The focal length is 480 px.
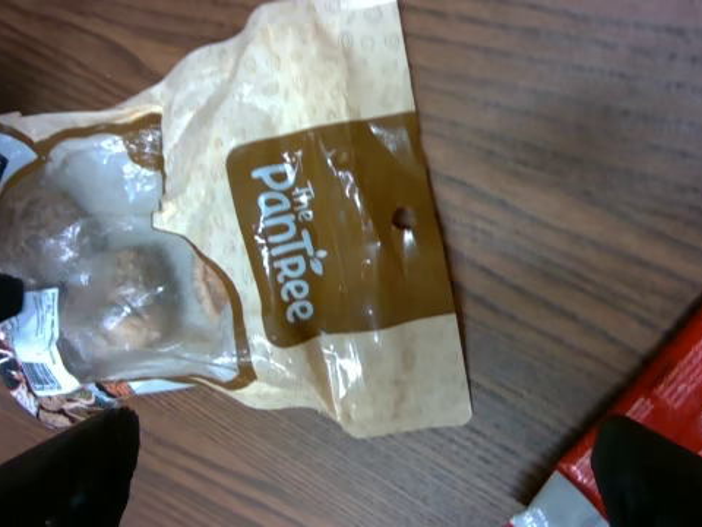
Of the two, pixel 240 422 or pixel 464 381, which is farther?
pixel 240 422

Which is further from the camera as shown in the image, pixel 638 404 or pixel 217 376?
pixel 217 376

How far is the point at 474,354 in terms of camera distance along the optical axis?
165 millimetres

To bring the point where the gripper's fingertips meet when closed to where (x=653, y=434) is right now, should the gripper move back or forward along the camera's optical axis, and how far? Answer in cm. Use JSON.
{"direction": "back", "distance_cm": 1.7}

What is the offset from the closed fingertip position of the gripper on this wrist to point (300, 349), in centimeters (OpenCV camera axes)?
(-2.1, -0.4, 7.5)

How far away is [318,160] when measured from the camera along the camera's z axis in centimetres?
15.7

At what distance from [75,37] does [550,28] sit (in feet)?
0.655

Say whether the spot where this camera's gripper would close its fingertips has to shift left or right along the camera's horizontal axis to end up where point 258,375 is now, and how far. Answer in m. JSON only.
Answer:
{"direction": "left", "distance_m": 0.038}

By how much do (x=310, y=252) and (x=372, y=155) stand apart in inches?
1.50

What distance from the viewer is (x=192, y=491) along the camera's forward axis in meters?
0.237

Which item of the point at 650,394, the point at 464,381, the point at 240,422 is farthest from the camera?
the point at 240,422

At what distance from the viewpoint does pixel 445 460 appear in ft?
0.581

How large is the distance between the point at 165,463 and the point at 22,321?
9.5cm

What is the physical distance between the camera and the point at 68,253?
0.667 feet

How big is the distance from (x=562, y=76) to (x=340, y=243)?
0.085m

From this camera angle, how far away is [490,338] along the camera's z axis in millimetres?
162

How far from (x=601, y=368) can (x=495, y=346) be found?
3.4 centimetres

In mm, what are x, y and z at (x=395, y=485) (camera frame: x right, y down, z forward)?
(18, 88, 188)

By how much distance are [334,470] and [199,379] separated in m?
0.068

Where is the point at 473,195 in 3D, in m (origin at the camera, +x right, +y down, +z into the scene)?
(0.040, -0.022, 0.155)

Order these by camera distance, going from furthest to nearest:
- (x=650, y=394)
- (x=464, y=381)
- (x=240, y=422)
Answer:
(x=240, y=422)
(x=464, y=381)
(x=650, y=394)

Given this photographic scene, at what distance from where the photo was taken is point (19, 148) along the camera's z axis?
0.208m

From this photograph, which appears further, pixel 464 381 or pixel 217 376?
pixel 217 376

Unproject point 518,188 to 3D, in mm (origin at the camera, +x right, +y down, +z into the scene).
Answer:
(53, -24, 149)

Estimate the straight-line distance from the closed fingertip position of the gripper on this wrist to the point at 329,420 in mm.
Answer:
106

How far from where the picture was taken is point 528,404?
6.31 inches

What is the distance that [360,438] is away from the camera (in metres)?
0.191
